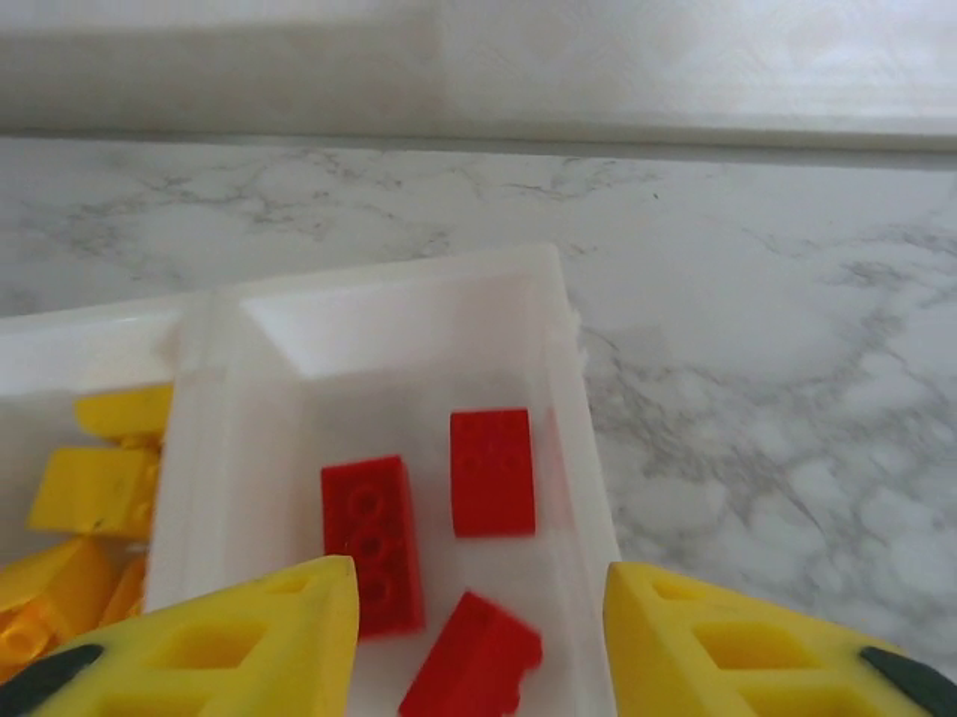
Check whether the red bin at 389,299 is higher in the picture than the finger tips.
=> yes
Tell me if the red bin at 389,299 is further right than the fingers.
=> no
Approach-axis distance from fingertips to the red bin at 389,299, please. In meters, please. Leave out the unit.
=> 0.130
